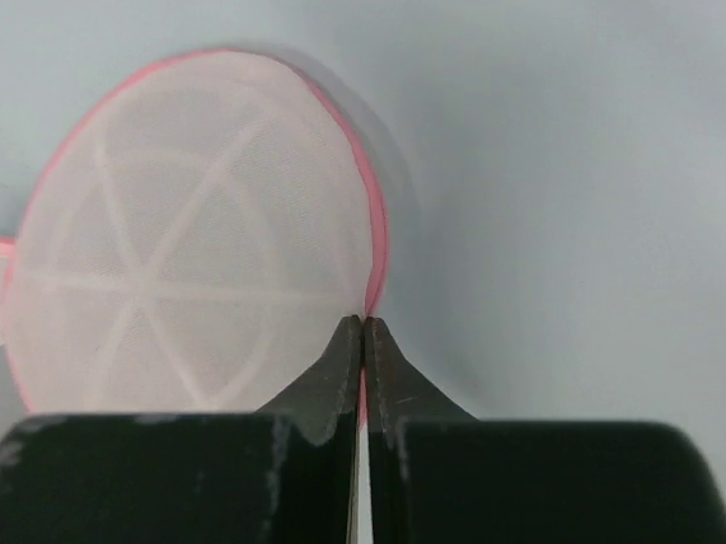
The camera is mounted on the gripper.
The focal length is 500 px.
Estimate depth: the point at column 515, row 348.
around 17.9 cm
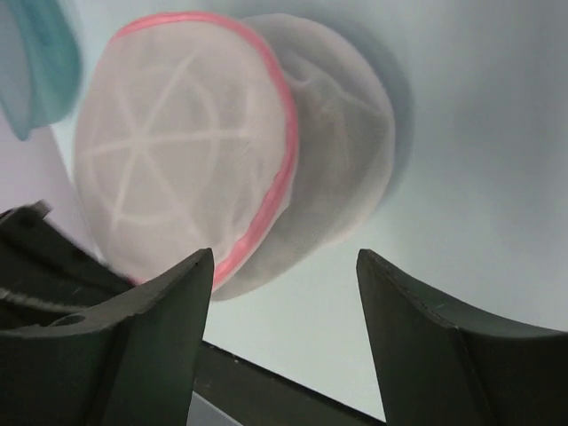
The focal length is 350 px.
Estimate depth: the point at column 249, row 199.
around 17.1 cm
